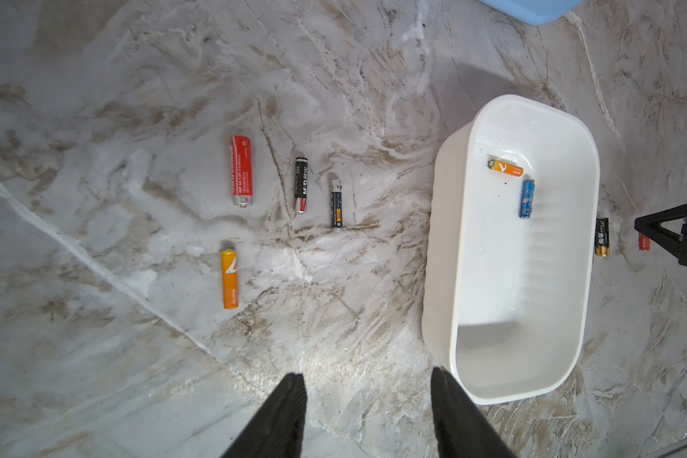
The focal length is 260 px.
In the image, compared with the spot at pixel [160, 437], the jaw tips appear higher.
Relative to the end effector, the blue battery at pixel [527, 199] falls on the right.
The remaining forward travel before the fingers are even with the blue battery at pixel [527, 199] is 8.7 inches.
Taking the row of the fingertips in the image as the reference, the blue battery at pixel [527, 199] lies above it.
